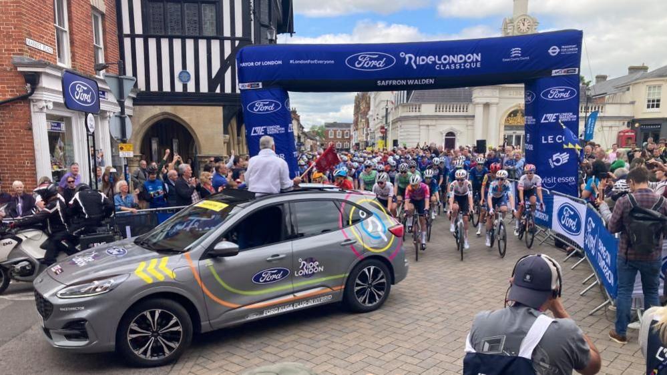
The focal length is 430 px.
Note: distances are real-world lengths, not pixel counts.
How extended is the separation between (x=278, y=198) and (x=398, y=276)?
222 cm

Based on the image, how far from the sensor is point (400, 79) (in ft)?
34.7

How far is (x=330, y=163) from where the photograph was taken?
10.1m

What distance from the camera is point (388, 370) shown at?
4.49 meters

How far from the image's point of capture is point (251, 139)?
1116cm

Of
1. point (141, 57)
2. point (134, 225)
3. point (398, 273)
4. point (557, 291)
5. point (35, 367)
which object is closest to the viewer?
point (557, 291)

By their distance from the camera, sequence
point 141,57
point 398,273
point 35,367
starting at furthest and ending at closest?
point 141,57 → point 398,273 → point 35,367

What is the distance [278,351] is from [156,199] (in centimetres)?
602

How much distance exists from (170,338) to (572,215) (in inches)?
305

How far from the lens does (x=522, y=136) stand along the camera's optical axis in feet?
138

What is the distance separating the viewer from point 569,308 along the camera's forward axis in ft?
20.3

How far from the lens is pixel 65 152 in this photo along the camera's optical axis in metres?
12.3

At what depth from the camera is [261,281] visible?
517 centimetres

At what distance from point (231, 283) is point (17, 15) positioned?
9353mm

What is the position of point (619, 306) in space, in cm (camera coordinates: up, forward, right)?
(-140, 505, 336)

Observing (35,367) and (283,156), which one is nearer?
(35,367)

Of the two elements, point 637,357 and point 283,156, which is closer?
point 637,357

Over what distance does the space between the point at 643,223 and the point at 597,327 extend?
1.66 metres

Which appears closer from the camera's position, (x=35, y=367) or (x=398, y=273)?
(x=35, y=367)

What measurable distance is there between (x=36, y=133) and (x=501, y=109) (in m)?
38.2

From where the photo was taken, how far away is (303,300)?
18.0 feet

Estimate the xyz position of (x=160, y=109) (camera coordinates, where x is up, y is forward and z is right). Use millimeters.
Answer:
(3142, 17375, -6986)

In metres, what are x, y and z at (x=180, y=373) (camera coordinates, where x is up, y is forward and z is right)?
(-1.93, 4.45, -1.58)
